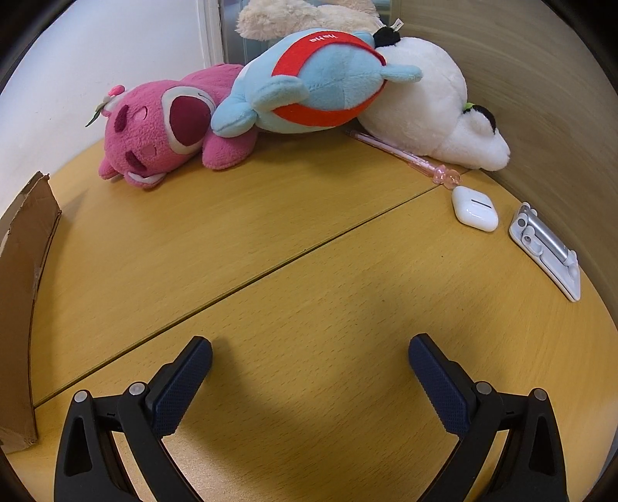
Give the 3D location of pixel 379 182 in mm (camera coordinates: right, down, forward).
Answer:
(63, -76, 196)

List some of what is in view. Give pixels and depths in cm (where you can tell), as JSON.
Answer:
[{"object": "white folding phone stand", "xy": [544, 246]}, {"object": "white plush", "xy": [428, 108], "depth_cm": 15.9}, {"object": "wooden desk", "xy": [306, 246], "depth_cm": 15.2}, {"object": "pink pen", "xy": [406, 157], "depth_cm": 21.6}, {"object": "white earbud case", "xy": [475, 209], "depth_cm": 15.3}, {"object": "pink plush bear", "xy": [161, 131], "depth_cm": 15.9}]

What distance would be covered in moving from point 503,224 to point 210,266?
25.5cm

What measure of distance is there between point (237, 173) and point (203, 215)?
0.202ft

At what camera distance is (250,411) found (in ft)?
0.308

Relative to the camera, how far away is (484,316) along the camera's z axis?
0.387 ft

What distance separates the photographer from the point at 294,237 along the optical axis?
15.6 centimetres

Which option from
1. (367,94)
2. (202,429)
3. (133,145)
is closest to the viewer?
(202,429)

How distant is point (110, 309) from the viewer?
12.2 centimetres

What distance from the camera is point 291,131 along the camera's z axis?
169mm

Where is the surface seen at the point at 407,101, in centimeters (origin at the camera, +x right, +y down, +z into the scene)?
(8.7, -14.8, 16.0)

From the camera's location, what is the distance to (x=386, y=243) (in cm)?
15.3

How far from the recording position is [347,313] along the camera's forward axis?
12.4 centimetres

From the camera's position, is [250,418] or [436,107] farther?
[436,107]

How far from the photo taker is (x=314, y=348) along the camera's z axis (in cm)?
11.3

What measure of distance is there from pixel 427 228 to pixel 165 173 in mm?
260

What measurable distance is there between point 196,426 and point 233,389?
29mm

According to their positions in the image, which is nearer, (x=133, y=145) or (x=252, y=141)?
(x=133, y=145)
